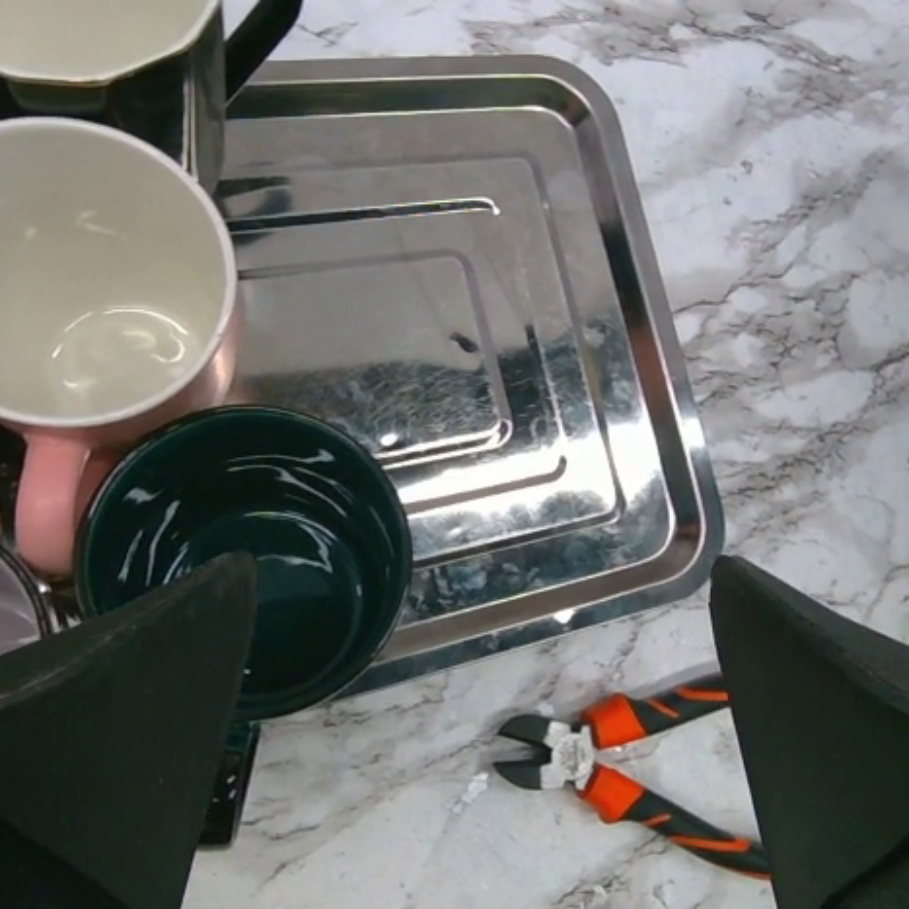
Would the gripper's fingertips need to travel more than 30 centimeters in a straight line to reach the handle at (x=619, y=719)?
No
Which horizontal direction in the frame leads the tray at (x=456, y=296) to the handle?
Right
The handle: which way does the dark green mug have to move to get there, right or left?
Right
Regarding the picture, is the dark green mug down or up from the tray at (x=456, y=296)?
Down
